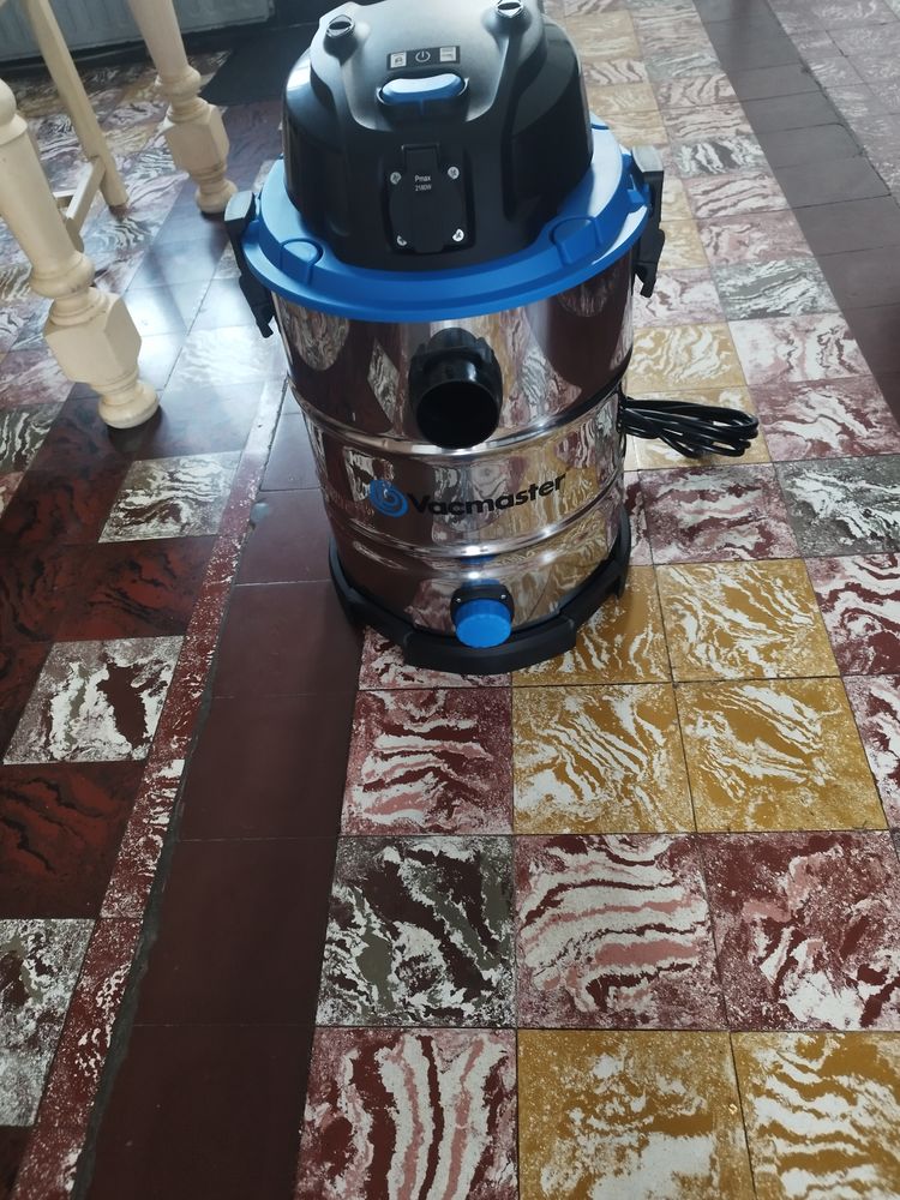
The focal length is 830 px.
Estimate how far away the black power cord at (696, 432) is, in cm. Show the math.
Edges: (618, 418), (756, 438)
Physical size ≈ 18.3 cm
Size in pixels = √((756 − 618)² + (438 − 418)²) = 139 px
Distance from the camera = focal length × physical size ÷ size in pixels = 830 × 18.3 ÷ 139 = 109.3 cm
